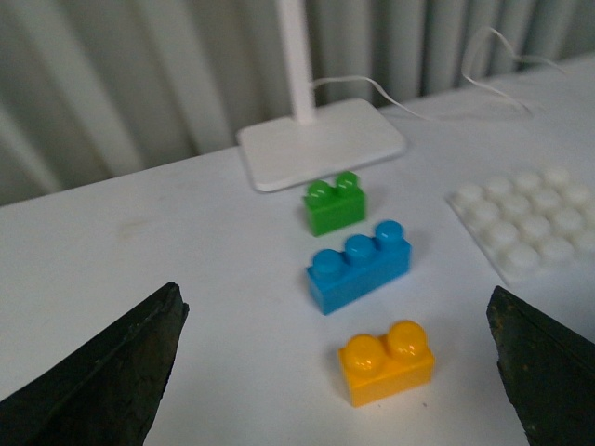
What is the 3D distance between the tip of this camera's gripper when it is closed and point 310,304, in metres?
0.25

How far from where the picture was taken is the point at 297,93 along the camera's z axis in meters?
0.54

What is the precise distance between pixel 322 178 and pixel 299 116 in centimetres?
13.7

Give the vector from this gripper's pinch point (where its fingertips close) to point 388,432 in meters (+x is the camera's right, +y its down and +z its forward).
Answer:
(0.054, 0.126, 0.158)

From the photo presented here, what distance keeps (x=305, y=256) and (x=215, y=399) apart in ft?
0.53

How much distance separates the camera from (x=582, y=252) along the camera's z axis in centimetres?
33.5

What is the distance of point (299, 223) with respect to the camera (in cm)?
43.3

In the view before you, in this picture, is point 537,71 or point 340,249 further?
point 537,71

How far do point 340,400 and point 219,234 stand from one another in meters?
0.24

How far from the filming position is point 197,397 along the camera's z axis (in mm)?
299

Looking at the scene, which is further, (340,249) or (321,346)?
(340,249)

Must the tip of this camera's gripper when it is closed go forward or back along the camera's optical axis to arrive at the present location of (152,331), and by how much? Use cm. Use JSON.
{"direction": "back", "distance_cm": 2.1}

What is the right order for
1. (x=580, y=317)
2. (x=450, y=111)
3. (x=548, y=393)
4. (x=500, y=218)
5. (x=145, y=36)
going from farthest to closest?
1. (x=450, y=111)
2. (x=145, y=36)
3. (x=500, y=218)
4. (x=580, y=317)
5. (x=548, y=393)

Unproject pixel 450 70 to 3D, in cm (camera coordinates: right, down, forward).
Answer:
(25.1, -26.0, 60.4)

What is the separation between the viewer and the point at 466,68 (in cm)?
60.8

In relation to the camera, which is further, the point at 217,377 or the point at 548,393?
the point at 217,377

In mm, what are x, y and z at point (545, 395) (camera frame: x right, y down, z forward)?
(53, 36, 79)

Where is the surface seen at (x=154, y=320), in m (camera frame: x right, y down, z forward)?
(-0.031, 0.020, 0.081)

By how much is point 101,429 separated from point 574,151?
571mm

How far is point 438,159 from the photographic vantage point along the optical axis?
0.49 meters

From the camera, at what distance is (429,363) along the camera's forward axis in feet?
0.84

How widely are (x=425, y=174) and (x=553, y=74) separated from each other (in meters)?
0.36

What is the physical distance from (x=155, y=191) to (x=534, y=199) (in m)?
0.47

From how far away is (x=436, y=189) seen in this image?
445 mm

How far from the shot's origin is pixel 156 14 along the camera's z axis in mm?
485

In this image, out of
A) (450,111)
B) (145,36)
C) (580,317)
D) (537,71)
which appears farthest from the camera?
(537,71)

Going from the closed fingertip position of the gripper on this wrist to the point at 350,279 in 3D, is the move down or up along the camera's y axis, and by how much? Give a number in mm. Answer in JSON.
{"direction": "down", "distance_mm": 25}
